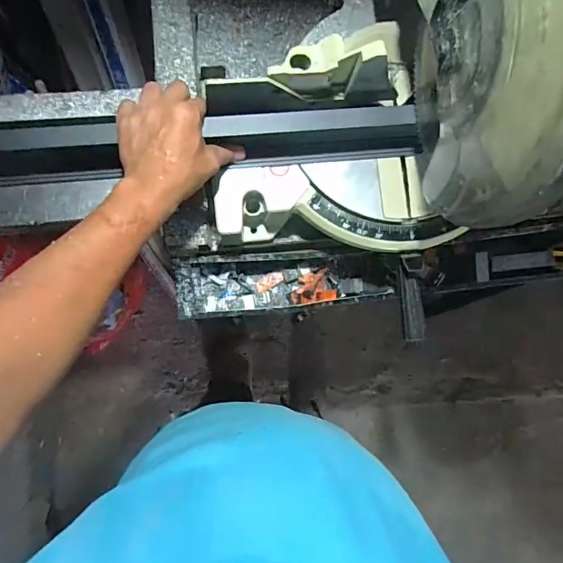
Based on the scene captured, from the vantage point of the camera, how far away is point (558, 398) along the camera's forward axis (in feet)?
4.644

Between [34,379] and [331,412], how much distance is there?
1.174m

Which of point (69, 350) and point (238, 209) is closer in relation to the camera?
point (69, 350)

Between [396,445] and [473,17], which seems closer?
[473,17]

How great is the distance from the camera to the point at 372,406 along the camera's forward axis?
1.372 m

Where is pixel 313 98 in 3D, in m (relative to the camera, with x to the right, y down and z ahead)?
(0.035, -0.200, 0.475)

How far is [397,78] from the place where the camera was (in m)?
0.527

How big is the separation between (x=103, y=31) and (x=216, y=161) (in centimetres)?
35.0

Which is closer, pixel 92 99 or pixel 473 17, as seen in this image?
pixel 473 17

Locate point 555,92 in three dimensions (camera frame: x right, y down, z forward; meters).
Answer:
(0.162, -0.112, 0.257)

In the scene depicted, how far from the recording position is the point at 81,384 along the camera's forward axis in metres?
1.296

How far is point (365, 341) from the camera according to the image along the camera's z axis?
1.388 metres

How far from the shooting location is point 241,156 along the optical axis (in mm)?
489

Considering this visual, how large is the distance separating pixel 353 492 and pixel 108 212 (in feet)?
0.997

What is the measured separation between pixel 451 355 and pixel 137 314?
1009mm

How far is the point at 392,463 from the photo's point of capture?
4.426 feet

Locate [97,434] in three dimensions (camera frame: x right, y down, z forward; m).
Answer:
(-0.544, 0.451, 1.282)

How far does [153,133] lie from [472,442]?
1.415m

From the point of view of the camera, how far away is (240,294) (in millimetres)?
597

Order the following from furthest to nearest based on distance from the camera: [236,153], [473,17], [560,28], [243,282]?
[243,282] → [236,153] → [473,17] → [560,28]

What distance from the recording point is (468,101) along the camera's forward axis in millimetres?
332

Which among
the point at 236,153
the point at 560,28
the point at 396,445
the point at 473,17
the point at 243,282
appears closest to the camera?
the point at 560,28

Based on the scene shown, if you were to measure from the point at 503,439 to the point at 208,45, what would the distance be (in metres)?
1.444
